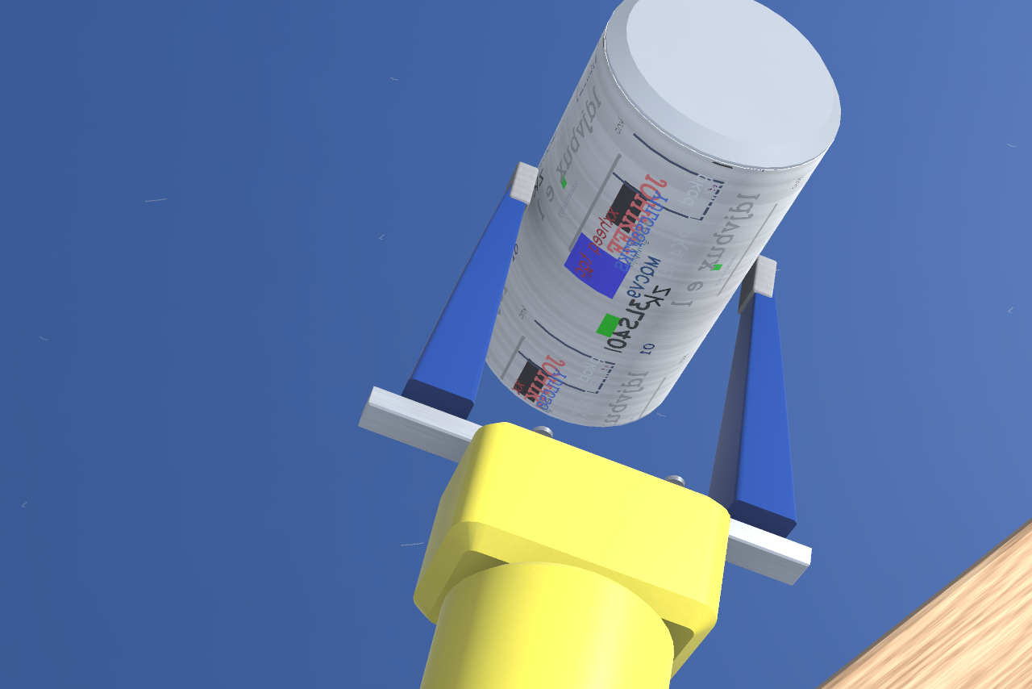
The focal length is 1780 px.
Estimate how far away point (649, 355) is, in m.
0.502
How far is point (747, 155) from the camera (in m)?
0.442
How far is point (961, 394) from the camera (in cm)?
137.2
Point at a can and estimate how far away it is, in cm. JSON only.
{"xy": [656, 202], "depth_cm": 45.6}
